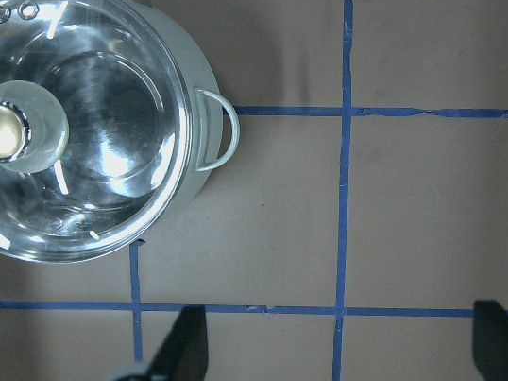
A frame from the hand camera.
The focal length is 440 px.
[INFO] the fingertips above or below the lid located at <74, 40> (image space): below
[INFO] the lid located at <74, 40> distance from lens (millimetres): 415
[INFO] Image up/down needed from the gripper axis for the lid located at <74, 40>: up
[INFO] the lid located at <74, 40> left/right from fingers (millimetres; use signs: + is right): -232
